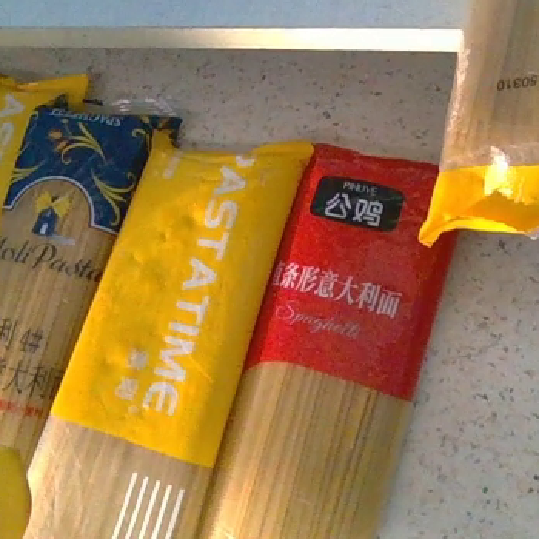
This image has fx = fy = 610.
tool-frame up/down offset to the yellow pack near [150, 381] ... 98 mm down
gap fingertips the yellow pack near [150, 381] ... 192 mm
